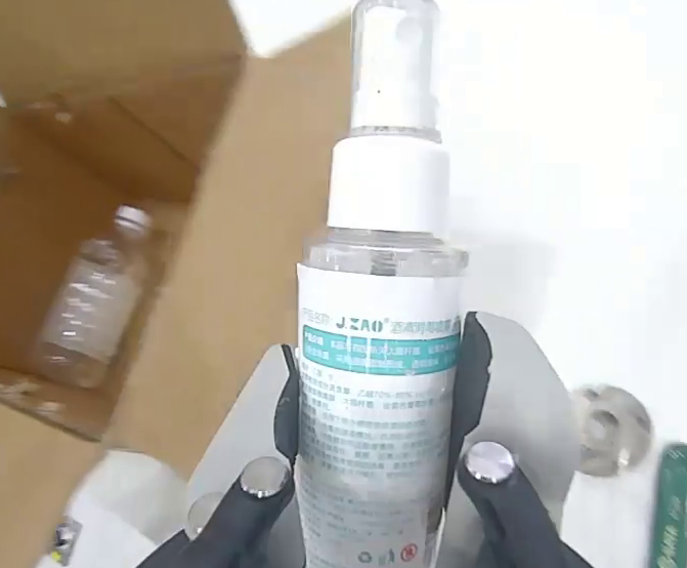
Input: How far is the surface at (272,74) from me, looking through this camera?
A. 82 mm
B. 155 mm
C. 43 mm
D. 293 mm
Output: D. 293 mm
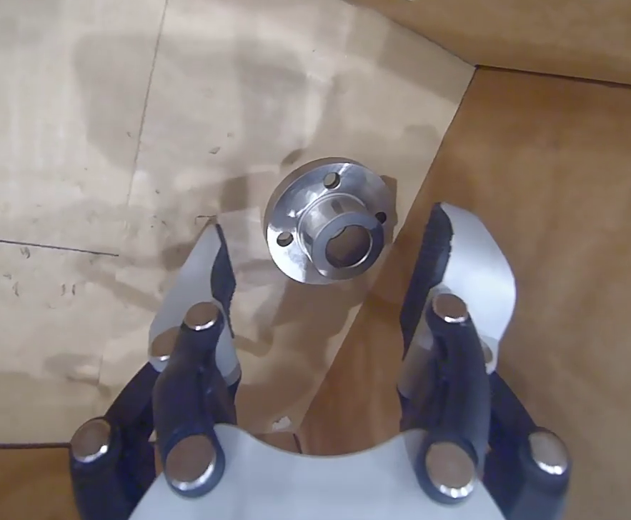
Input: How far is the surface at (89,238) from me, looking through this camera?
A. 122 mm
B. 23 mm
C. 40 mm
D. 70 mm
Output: A. 122 mm
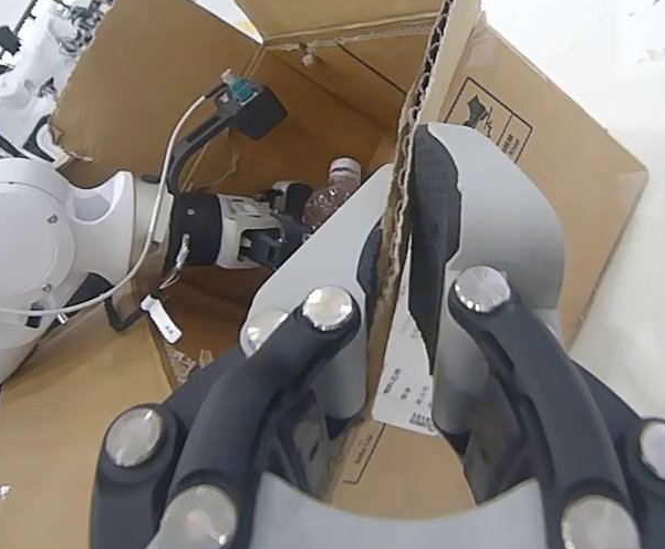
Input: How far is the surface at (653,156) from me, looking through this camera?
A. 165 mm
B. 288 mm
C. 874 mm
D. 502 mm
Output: B. 288 mm
